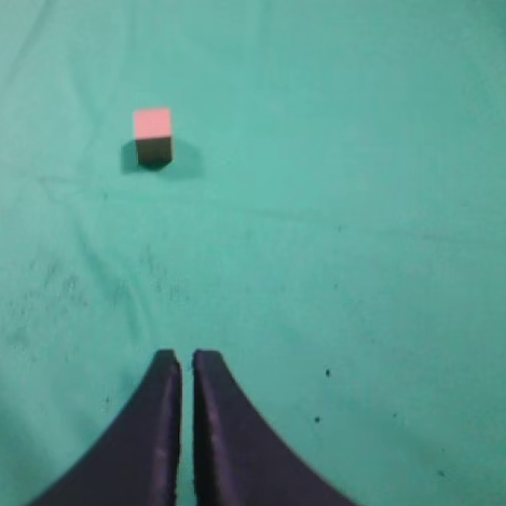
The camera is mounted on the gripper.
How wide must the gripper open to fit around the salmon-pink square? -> 30 mm or so.
